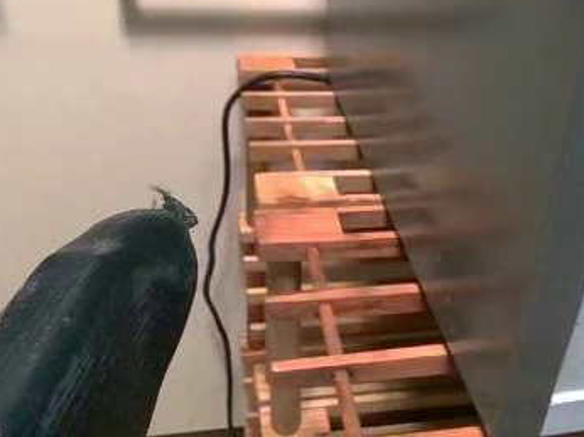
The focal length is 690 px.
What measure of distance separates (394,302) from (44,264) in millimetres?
310

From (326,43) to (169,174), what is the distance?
0.207m

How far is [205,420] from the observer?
92.4 cm

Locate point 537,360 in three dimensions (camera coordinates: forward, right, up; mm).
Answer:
(264, 96, -56)

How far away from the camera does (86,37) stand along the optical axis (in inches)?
23.74

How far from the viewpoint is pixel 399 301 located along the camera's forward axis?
1.232 ft

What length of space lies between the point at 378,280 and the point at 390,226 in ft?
0.125

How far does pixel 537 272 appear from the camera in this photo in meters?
0.236

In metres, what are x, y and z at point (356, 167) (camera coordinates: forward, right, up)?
(0.503, 0.049, 0.038)

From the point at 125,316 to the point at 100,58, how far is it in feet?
1.906

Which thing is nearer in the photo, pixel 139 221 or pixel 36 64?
pixel 139 221

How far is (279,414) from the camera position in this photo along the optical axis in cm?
51.8

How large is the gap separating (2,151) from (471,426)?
0.521 meters

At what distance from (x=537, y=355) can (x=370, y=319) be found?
12.7 centimetres

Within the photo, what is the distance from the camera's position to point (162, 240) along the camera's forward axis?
9.0 cm

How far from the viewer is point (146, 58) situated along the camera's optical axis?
2.034ft

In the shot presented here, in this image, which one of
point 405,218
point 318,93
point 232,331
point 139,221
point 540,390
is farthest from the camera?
point 232,331

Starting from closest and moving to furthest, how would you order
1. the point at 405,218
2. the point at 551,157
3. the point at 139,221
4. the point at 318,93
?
the point at 139,221 → the point at 551,157 → the point at 405,218 → the point at 318,93

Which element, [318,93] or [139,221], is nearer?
[139,221]

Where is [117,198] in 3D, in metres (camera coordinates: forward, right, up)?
(0.701, -0.174, 0.021)

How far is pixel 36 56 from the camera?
23.96 inches

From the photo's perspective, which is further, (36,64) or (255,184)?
(36,64)

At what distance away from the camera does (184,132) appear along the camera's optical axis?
2.188 ft
